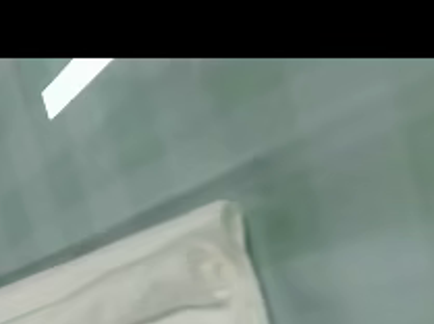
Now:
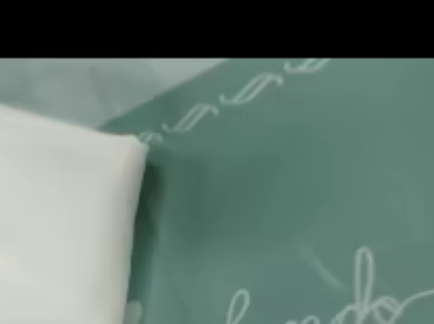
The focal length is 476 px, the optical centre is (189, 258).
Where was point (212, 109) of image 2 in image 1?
out of view
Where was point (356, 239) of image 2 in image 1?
out of view
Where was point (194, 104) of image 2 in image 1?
out of view
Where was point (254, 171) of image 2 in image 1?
out of view
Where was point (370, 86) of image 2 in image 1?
out of view
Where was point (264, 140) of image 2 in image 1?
out of view
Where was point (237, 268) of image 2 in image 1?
out of view
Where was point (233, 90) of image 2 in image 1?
out of view
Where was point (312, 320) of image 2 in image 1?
out of view
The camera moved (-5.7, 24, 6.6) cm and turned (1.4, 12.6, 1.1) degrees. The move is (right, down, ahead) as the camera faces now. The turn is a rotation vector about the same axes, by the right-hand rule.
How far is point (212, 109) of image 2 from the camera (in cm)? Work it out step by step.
Same point in image 1: out of view, so can't triangulate
Depth by eye ≈ 24.2 cm
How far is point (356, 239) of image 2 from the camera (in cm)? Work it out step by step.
Same point in image 1: out of view, so can't triangulate
Depth by eye ≈ 22.0 cm
